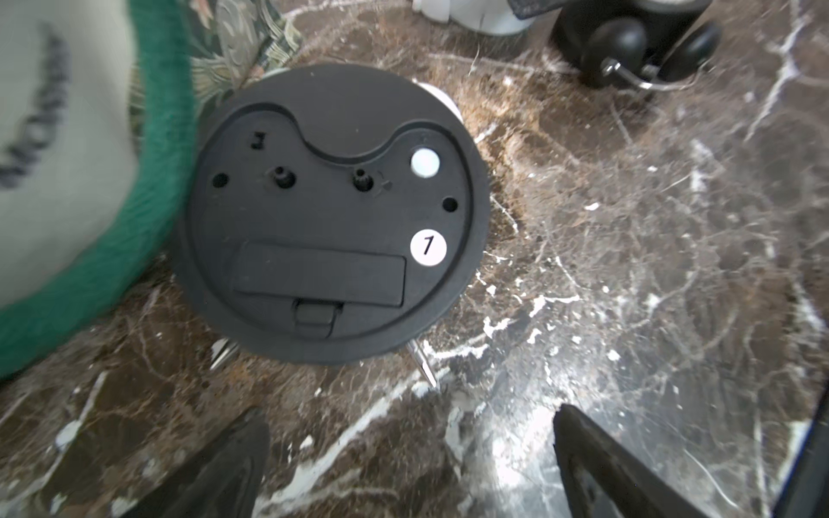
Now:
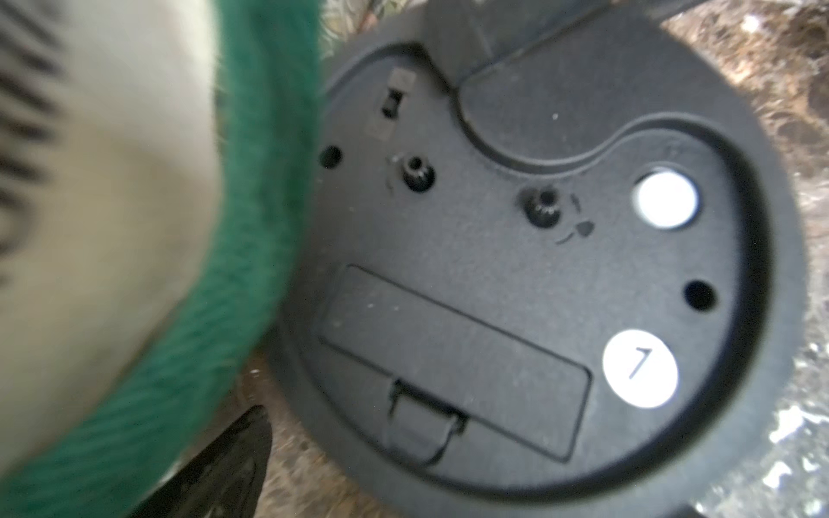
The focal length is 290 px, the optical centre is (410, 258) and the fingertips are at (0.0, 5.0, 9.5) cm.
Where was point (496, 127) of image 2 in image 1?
[326, 141]
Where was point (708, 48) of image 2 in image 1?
[485, 94]
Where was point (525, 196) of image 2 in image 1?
[352, 176]
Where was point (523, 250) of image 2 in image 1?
[356, 205]
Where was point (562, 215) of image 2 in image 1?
[374, 182]
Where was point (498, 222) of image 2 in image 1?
[338, 194]
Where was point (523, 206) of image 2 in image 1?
[352, 182]
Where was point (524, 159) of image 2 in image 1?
[346, 156]
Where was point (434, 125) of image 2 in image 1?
[289, 147]
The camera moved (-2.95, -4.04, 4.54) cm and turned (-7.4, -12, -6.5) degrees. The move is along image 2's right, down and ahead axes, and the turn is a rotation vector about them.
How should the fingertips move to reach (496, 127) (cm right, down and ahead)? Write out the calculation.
Same point in image 1: (326, 141)
Lens distortion: small
Without the rotation = (326, 141) rotated by (7.4, 12, 6.5) degrees = (402, 94)
Disparity in x = 402 − 496 = -94 px
Pixels from centre = 402 − 410 = -8 px
Depth = (focal length × move right − pixels from centre × move ahead) / disparity = (290 × (-2.95) − (-8) × 4.54) / (-94) = (-855.5 − (-36.32)) / (-94) = -819.18 / (-94) = 8.7 cm
Right of the camera ≈ 2.6 cm
Down from the camera ≈ -3.7 cm
From the fingertips = (right, down, depth) − fingertips = (2.6, -3.7, 8.7) − (0.0, 5.0, 9.5) = (2.6, -8.7, -0.8) cm
Between the fingers? no
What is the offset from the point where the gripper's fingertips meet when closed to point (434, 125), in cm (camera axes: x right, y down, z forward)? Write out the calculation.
Same point in image 1: (289, 147)
Lens distortion: small
Without the rotation = (289, 147) rotated by (7.4, 12, 6.5) degrees = (365, 100)
Disparity in x = 365 − 434 = -69 px
Pixels from centre = 365 − 410 = -45 px
Depth = (focal length × move right − pixels from centre × move ahead) / disparity = (290 × (-2.95) − (-45) × 4.54) / (-69) = (-855.5 − (-204.3)) / (-69) = -651.2 / (-69) = 9.4 cm
Right of the camera ≈ 0.8 cm
Down from the camera ≈ -4.1 cm
From the fingertips = (right, down, depth) − fingertips = (0.8, -4.1, 9.4) − (0.0, 5.0, 9.5) = (0.8, -9.1, -0.1) cm
Between the fingers? no
